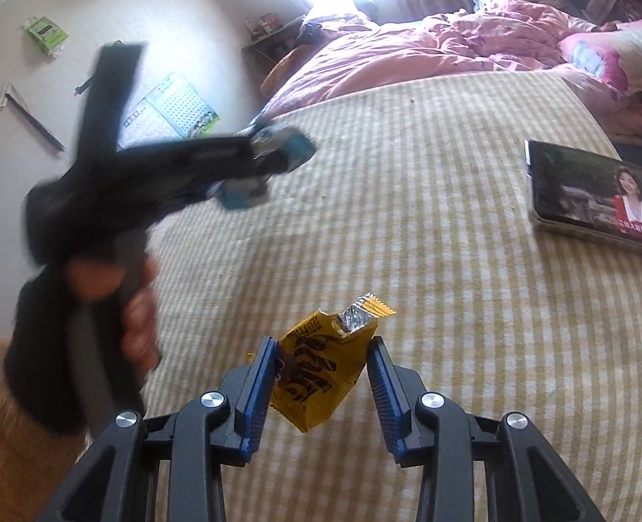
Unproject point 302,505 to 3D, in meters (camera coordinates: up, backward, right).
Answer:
(-0.123, -0.110, -0.009)

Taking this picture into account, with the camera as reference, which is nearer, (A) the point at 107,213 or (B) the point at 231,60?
(A) the point at 107,213

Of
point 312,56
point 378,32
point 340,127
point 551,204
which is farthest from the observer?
point 312,56

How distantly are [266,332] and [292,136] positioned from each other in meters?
0.142

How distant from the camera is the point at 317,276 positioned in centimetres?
18.8

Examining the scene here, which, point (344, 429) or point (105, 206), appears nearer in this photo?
point (105, 206)

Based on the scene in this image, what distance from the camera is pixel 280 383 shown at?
4.44 inches

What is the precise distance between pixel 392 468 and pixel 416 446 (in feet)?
0.218

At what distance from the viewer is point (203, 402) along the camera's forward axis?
72 mm

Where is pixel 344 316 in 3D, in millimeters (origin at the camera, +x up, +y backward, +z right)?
(-22, -116, 9)

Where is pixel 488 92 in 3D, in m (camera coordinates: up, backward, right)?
(0.167, -0.218, 0.163)

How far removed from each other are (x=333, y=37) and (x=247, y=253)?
1570 mm

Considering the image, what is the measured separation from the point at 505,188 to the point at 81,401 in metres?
0.269

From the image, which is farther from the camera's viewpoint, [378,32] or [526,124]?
[378,32]

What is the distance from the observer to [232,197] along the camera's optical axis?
207 millimetres

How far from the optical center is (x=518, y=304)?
0.121 meters

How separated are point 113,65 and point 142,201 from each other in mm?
77

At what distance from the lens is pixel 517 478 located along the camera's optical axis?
0.041 m

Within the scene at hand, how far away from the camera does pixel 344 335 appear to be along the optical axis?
0.359 feet

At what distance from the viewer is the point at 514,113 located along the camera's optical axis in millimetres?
189

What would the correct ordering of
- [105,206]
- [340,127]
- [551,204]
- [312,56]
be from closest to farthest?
[105,206]
[551,204]
[340,127]
[312,56]

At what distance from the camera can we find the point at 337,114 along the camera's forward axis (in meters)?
0.296

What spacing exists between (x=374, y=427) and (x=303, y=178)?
206 mm
